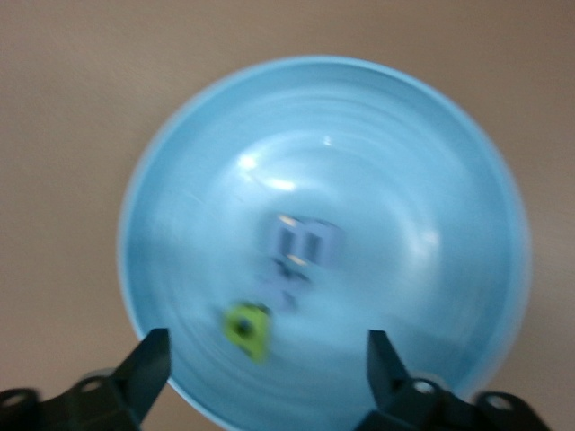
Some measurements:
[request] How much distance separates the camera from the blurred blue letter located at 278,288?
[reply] 19.3 centimeters from the camera.
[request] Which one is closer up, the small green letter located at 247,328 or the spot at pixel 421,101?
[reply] The spot at pixel 421,101 is closer to the camera.
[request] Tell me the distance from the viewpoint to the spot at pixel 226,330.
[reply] Roughly 19.5 centimeters.
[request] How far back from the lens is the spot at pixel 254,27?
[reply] It's roughly 19.0 centimeters from the lens.
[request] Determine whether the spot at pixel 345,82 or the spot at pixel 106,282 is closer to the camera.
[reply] Closer: the spot at pixel 345,82
